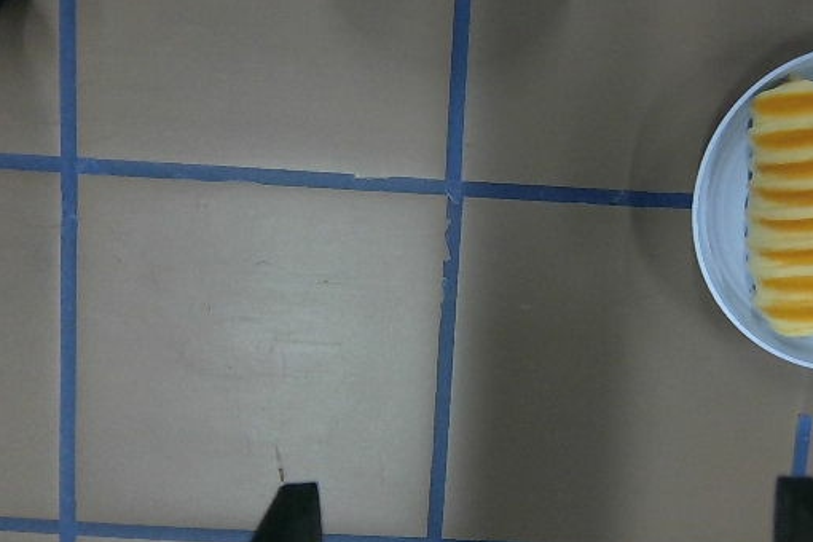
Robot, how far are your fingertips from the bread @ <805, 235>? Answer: It's 330 mm.
